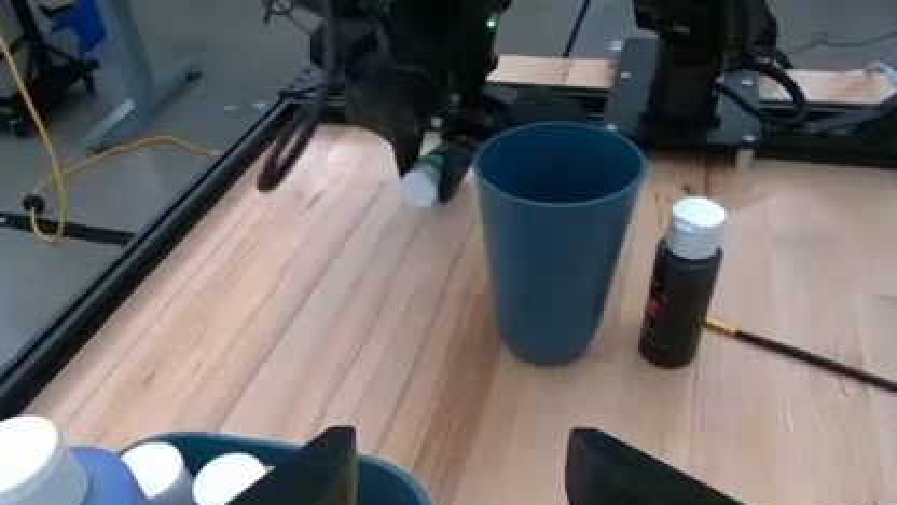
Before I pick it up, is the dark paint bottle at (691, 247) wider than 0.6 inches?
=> Yes.
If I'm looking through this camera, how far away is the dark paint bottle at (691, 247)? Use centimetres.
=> 35.7 centimetres.
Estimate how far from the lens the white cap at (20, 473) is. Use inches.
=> 7.2 inches.
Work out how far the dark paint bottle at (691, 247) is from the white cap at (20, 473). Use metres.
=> 0.315 metres.
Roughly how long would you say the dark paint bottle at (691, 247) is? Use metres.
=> 0.100 metres.
